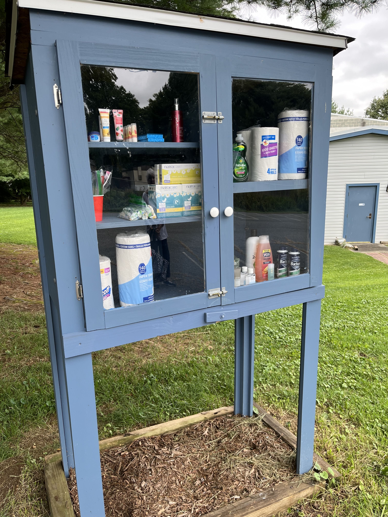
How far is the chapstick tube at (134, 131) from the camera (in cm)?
150.4
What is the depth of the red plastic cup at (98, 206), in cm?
144.5
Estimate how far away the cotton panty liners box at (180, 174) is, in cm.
158.5
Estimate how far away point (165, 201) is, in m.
1.596
